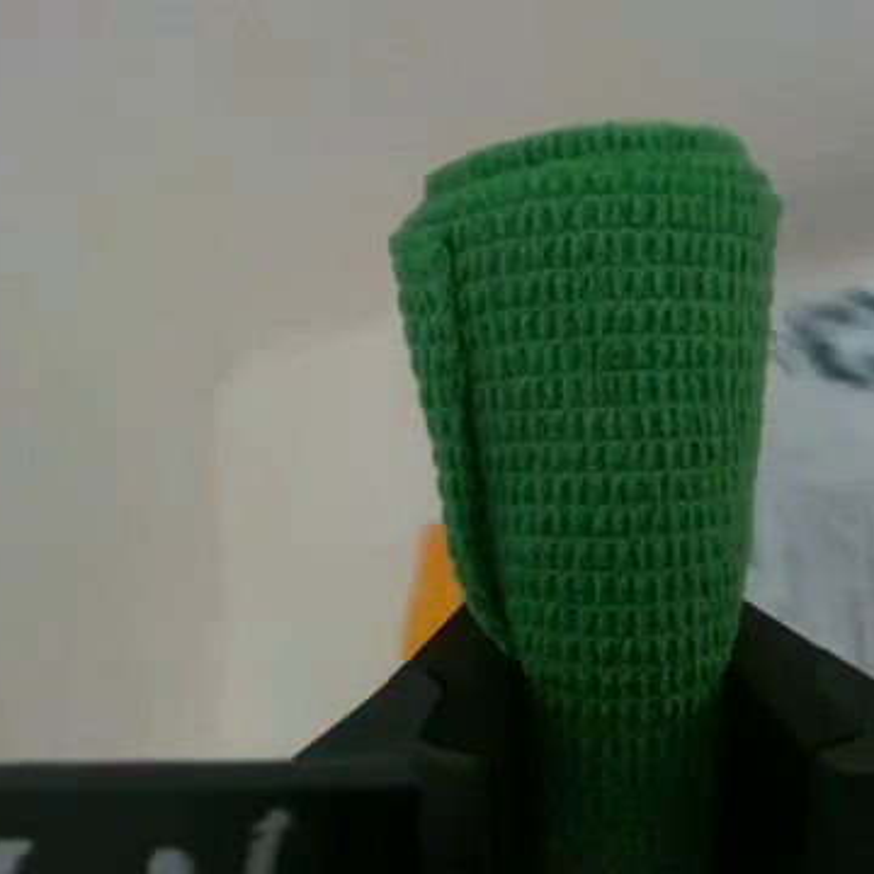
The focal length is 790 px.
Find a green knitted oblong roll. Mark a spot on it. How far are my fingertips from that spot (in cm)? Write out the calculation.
Where the fingertips would meet: at (583, 584), depth ≈ 11.0 cm
Green knitted oblong roll: at (593, 416), depth ≈ 7.1 cm
Forward = object depth - fingertip depth = 7.1 - 11.0 = -3.9 cm
Right of the fingertips ≈ -0.3 cm
Down from the fingertips ≈ -2.2 cm
Total distance = √(forward² + right² + down²) = √((-3.9)² + (-0.3)² + (-2.2)²) = 4.5 cm
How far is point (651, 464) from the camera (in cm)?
7.1
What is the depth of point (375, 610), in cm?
23.6
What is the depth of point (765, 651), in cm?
7.5
